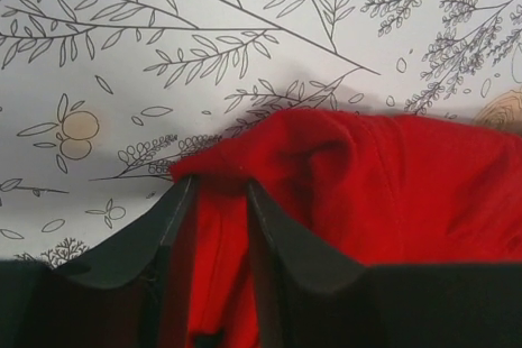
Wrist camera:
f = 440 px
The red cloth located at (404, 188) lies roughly 9.1 cm from the fingertips.
